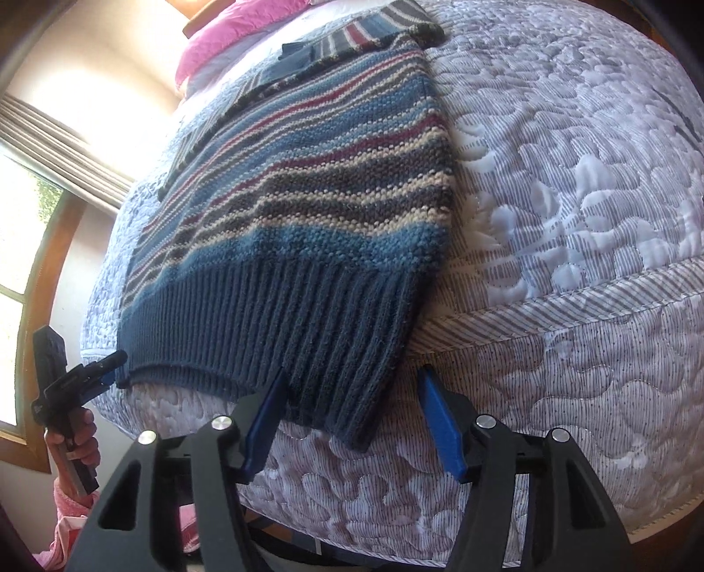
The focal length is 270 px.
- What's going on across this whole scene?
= A bed by a window is covered with a pale quilt with swirling stitching, and a knitted garment is spread out on it. Black gripper fingers with blue inner pads reach in from the bottom of the view. At the left, a hand with a pink sleeve holds another black gripper at the garment's edge.
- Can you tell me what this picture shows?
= A striped knit garment lies on a quilted bed, with black gripper jaws in the foreground and a hand holding another black gripper at the left.
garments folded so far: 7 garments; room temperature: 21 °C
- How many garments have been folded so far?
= So far, 7 garments have been folded.
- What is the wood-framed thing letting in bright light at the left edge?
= A window.
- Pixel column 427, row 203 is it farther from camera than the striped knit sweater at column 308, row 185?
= No
